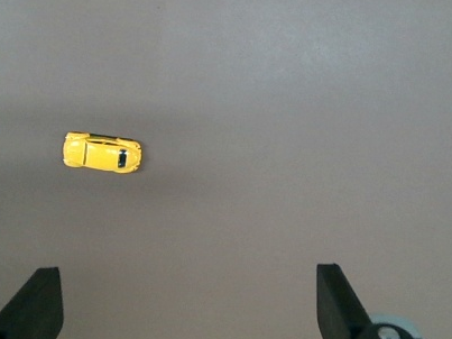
Measured across, the yellow beetle car comes to 45 mm.
From where the picture was taken, the yellow beetle car is about 567 mm away.
The estimate for the length of the yellow beetle car is 103 mm.
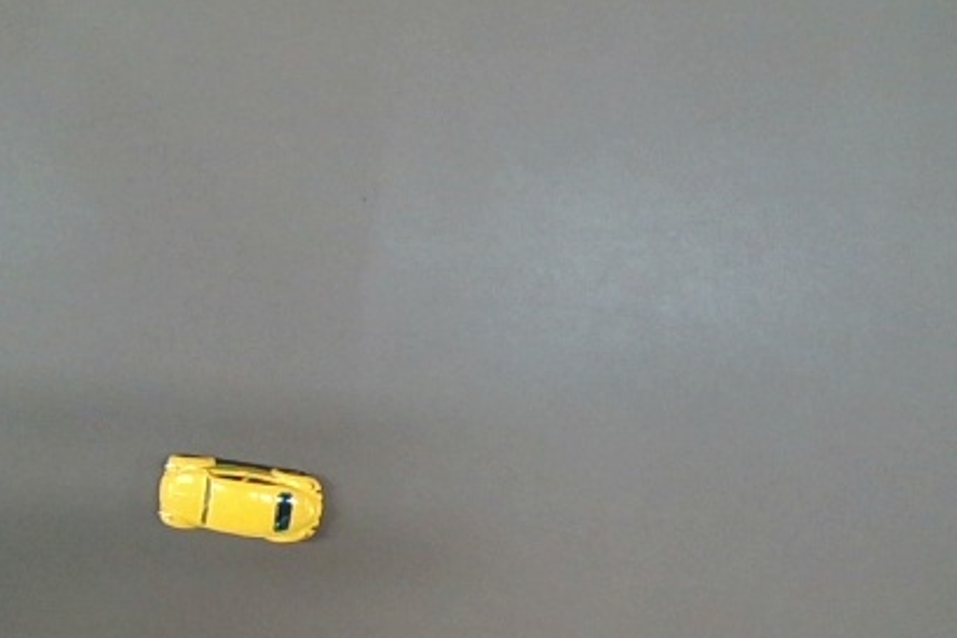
From where the picture was taken, the yellow beetle car is about 567 mm away.
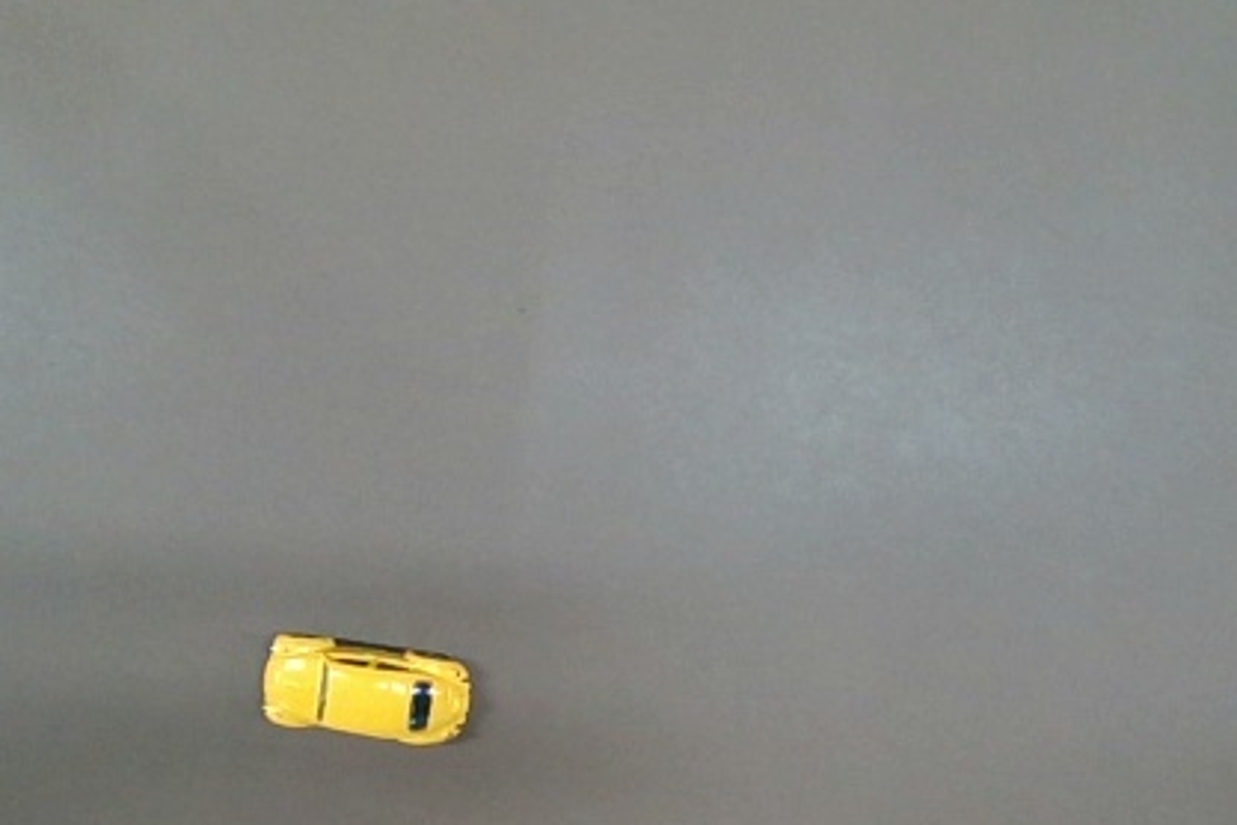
From where the picture was taken, the yellow beetle car is about 567 mm away.
